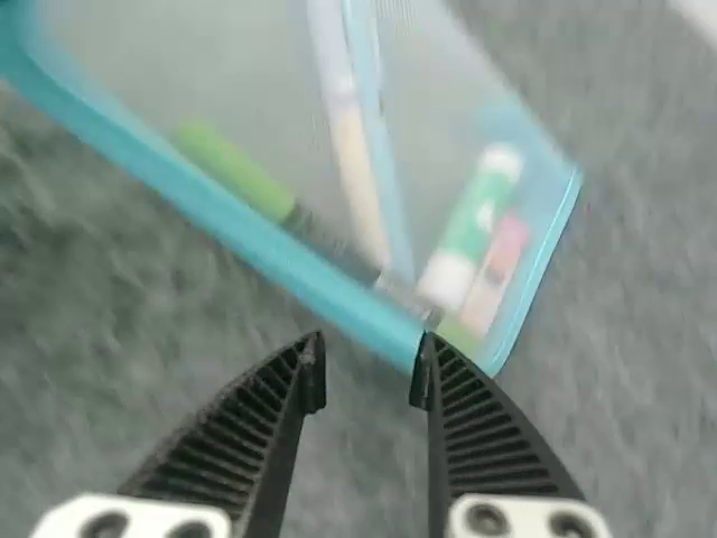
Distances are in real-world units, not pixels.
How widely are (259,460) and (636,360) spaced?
22.0 centimetres

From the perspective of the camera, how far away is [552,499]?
79 mm

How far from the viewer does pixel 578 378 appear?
23.7 centimetres

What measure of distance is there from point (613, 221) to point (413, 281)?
138mm

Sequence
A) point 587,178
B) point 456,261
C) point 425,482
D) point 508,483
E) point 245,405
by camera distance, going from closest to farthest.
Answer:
1. point 508,483
2. point 245,405
3. point 425,482
4. point 456,261
5. point 587,178

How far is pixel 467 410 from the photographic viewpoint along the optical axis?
0.10m

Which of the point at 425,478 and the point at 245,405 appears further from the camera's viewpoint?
the point at 425,478

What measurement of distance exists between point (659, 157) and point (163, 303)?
292mm

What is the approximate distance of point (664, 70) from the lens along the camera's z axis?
34.1 cm

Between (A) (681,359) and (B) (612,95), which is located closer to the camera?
(A) (681,359)

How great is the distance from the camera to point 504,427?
9.6 centimetres

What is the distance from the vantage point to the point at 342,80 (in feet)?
0.75

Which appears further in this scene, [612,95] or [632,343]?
[612,95]

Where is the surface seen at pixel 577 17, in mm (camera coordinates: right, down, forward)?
(138, -166, 333)

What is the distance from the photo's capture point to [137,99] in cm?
18.9

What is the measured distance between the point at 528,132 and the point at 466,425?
0.743 feet

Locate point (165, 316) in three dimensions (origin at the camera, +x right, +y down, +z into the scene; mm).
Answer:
(-77, 18, 193)

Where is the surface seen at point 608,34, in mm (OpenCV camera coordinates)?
(160, -156, 337)

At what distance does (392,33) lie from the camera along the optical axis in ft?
0.88

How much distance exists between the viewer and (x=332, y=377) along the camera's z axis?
20.4 cm

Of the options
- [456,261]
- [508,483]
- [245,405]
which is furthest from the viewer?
[456,261]

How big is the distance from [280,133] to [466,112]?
0.12 m

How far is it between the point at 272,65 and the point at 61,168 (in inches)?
3.74
